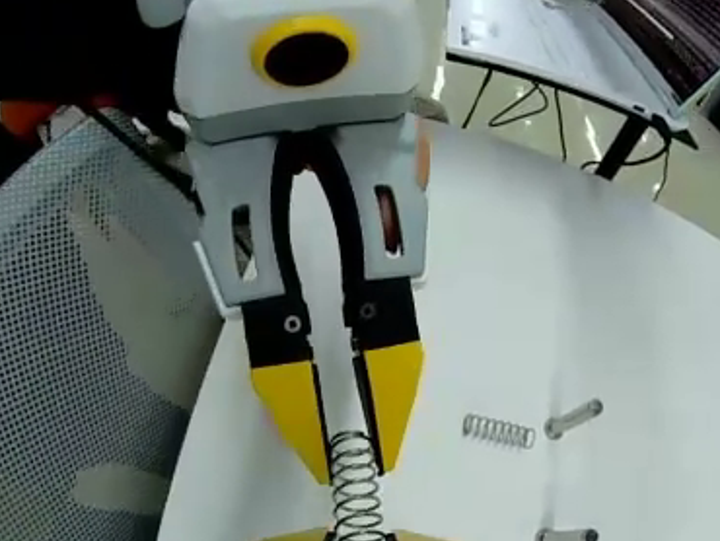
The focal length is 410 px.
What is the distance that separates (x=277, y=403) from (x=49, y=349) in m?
0.156

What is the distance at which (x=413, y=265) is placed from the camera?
14.3 cm

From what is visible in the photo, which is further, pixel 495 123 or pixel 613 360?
pixel 495 123

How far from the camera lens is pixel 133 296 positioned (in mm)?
236

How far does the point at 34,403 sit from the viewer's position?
168 mm

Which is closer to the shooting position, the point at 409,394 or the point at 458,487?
the point at 409,394

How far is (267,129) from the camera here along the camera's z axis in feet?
0.443

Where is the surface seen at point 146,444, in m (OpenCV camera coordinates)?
(-0.149, 0.114, 0.240)

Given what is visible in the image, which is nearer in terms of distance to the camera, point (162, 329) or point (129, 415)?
point (129, 415)

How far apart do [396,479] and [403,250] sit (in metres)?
0.174

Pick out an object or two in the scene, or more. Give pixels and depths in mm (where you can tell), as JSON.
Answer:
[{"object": "loose spring", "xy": [497, 434], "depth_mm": 267}, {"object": "mesh chair", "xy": [45, 466]}]

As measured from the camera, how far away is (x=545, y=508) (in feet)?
0.778

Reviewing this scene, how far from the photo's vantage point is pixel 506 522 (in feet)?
0.756

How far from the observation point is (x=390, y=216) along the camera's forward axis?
5.90 inches

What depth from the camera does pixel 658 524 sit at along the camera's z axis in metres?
0.229

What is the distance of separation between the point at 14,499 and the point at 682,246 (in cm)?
71.2

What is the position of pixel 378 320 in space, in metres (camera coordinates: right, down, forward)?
(0.006, 0.017, 0.138)

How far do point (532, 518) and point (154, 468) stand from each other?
275mm
